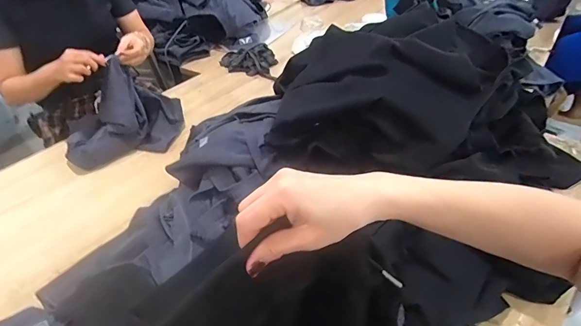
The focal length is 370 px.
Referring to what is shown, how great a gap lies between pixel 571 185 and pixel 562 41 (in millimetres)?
983

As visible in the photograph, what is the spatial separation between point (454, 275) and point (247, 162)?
0.413 m

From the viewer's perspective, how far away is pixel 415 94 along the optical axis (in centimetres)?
61.0

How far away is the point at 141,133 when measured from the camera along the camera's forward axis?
1012 millimetres

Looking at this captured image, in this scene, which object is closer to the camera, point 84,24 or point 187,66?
point 84,24

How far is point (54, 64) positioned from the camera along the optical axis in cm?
92.1

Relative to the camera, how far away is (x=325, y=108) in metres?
0.650

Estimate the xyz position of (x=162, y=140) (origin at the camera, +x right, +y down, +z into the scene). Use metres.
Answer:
(-0.340, -0.059, 0.993)

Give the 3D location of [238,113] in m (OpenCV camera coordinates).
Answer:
(-0.110, -0.105, 0.796)

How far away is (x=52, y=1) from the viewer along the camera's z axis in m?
1.026

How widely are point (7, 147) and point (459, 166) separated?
262.4 centimetres

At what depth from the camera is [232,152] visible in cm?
74.3

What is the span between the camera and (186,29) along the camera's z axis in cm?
148.9

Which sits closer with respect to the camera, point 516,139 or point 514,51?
point 516,139

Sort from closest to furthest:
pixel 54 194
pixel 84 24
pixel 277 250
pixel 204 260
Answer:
1. pixel 277 250
2. pixel 204 260
3. pixel 54 194
4. pixel 84 24

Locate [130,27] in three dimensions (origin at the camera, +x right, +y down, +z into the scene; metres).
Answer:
(-0.512, -0.434, 1.198)

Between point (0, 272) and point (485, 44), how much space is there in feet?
3.268

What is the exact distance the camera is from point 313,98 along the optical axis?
0.666m

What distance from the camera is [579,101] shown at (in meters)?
1.681

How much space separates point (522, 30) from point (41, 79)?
55.44 inches

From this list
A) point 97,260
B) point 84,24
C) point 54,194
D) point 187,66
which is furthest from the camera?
point 187,66

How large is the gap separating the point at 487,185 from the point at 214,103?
3.090 ft

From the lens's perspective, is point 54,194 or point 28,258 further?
point 54,194
